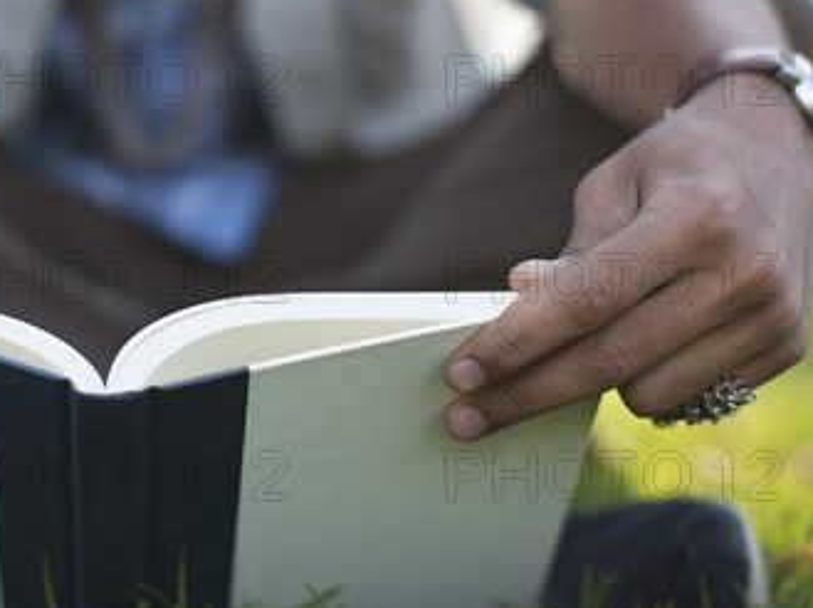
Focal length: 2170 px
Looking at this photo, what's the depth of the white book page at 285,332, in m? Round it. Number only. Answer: 0.63
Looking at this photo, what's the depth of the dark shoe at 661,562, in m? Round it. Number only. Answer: 0.71
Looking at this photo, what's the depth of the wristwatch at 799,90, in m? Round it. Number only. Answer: 0.67
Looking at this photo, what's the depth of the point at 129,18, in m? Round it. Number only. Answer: 1.00
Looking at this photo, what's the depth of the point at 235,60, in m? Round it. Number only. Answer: 1.00
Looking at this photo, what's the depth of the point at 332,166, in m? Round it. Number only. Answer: 0.98
